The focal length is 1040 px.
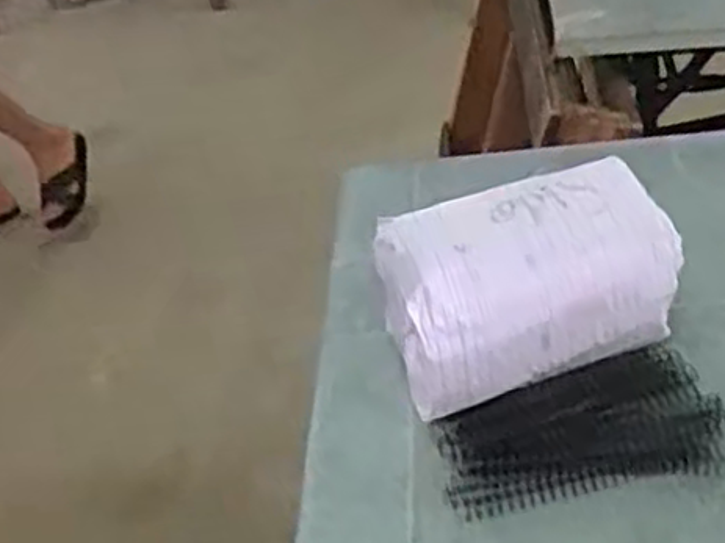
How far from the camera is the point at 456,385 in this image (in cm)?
64.0

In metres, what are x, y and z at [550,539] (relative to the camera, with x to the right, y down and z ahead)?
(0.107, 0.153, 0.585)

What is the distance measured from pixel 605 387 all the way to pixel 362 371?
0.537 feet

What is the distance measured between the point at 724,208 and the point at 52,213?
7.438ft

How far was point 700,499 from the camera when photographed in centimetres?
58.4

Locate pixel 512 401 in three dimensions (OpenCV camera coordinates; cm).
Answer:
(9.7, 8.4, 66.5)

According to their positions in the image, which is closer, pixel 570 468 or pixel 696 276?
pixel 570 468

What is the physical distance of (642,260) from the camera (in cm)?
62.5

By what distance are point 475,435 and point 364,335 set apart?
13.0cm

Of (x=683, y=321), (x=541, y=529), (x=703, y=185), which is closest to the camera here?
(x=541, y=529)

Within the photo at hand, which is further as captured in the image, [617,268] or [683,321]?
[683,321]

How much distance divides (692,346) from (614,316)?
0.341ft

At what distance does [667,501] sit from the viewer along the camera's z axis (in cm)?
59.0

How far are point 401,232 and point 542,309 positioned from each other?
0.354ft

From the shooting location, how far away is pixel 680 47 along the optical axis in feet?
4.627

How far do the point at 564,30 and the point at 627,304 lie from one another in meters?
0.857

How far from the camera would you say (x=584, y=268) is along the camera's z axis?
2.069 ft

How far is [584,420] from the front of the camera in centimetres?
64.2

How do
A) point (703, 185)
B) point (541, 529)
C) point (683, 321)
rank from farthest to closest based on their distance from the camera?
point (703, 185) > point (683, 321) > point (541, 529)

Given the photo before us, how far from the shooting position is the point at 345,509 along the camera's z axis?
619 millimetres

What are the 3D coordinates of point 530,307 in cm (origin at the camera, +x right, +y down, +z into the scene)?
(10.1, 2.2, 62.6)

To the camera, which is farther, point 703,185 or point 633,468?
point 703,185

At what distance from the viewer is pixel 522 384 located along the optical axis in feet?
2.164
